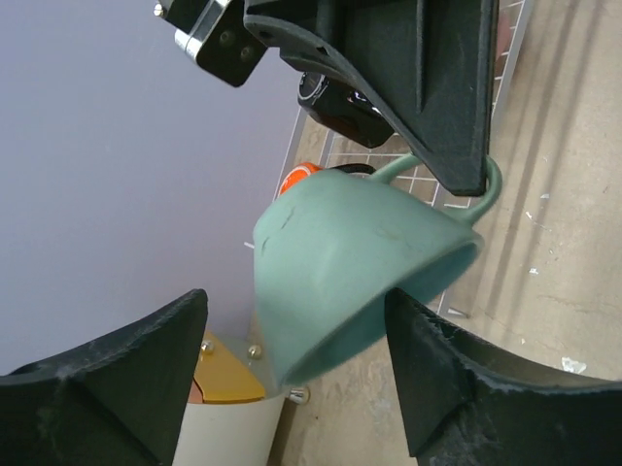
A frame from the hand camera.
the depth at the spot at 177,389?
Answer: about 117 millimeters
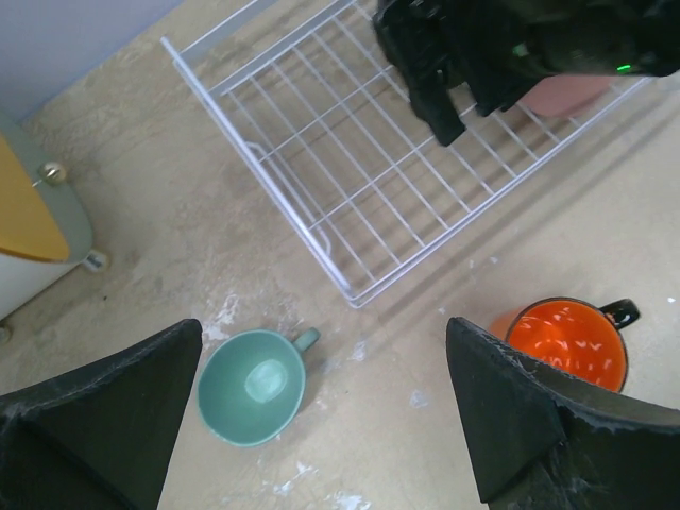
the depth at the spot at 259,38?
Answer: about 477 millimeters
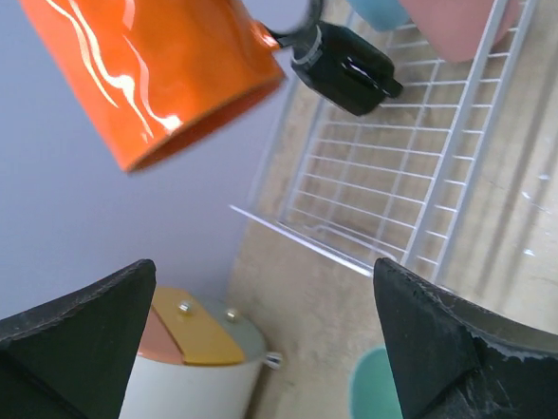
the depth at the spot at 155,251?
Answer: about 632 millimeters
